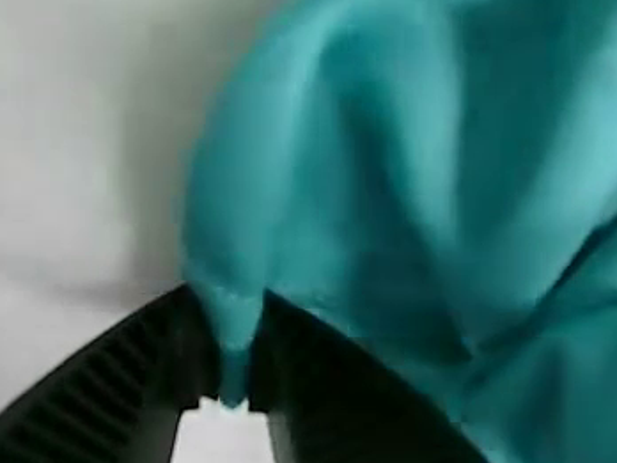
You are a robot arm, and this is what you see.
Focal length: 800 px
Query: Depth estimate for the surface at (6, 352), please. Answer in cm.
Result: 12.1 centimetres or so.
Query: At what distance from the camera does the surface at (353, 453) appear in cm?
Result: 9.3 centimetres or so.
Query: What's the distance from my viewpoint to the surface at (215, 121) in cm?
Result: Looks like 9.9 centimetres.
